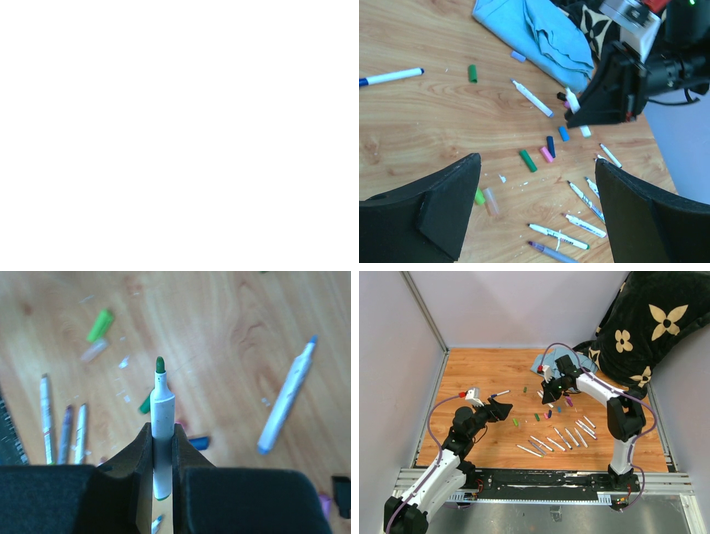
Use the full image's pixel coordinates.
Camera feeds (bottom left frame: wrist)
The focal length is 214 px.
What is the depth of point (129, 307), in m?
0.240
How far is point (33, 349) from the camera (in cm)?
30.1
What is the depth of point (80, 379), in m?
0.277
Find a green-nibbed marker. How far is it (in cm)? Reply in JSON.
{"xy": [162, 408], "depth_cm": 10.6}
